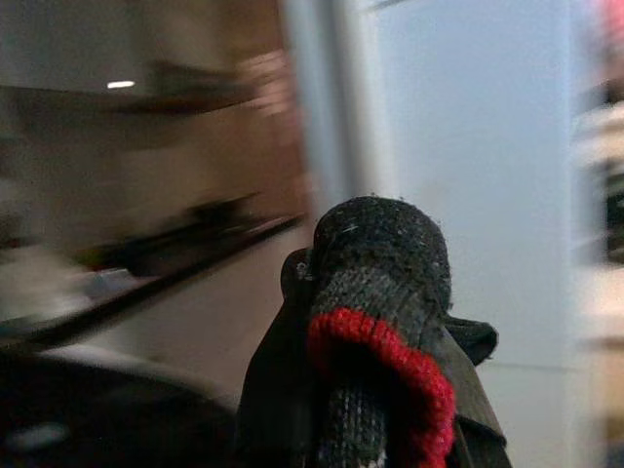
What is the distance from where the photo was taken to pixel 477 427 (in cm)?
6.1

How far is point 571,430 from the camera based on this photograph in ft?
0.946

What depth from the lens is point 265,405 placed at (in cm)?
6.1

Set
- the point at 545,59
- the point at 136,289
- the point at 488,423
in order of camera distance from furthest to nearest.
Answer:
the point at 136,289, the point at 545,59, the point at 488,423

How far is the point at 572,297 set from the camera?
270 millimetres

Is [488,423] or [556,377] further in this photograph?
[556,377]

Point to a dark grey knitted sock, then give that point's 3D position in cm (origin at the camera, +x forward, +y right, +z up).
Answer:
(376, 322), at (5.6, 0.8, -1.2)

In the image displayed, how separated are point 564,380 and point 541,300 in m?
0.062

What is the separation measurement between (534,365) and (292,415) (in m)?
0.287

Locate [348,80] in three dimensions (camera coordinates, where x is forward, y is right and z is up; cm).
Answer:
(28.8, 2.3, 11.2)

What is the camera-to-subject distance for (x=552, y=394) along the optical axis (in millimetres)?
287

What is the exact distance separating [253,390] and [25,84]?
1120mm

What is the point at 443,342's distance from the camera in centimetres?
6.2

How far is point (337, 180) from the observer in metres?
0.306

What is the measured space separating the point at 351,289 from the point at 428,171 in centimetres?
24.4

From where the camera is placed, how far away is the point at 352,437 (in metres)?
0.055

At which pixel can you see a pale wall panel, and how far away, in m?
(467,146), 0.273 m

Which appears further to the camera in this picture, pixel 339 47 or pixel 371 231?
pixel 339 47

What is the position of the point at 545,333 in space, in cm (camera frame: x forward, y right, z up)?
(28.0, 16.2, -7.0)
